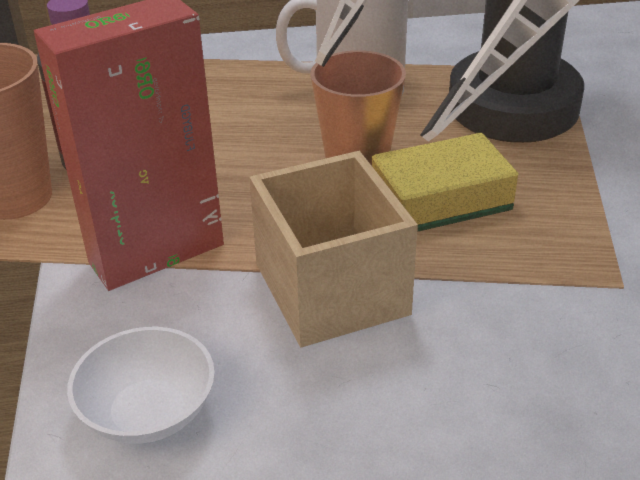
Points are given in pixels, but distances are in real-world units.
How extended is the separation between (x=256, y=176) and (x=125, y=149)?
8.8cm

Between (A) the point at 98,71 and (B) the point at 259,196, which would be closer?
(A) the point at 98,71

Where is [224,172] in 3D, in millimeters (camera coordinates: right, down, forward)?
(-79, -56, 742)

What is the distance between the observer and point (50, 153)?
0.769 meters

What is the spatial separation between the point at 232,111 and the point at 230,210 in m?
0.150

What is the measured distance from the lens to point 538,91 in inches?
30.04

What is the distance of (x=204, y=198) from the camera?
633 millimetres

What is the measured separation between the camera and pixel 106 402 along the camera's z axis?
0.546 meters

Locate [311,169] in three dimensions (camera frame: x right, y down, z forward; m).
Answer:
(-0.006, -0.048, 0.610)

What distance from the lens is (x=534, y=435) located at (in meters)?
0.528

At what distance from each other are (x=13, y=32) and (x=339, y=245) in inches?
79.59

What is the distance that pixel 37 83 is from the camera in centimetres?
65.5

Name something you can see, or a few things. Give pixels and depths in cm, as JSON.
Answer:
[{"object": "sponge", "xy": [449, 180], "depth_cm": 66.6}, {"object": "bowl", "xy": [141, 384], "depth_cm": 55.9}]

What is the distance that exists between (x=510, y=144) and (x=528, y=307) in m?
0.201

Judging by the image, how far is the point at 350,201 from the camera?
0.640 meters

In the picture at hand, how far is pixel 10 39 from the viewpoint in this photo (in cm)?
232.9

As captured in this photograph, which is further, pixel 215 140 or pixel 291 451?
pixel 215 140
